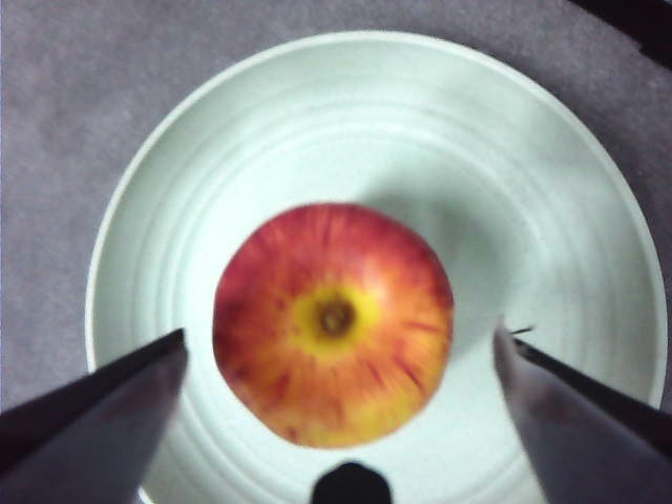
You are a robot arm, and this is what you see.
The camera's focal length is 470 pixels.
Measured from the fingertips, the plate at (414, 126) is 8.8 cm away.
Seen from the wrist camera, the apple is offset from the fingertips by 0.3 cm left.
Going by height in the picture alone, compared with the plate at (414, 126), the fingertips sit lower.
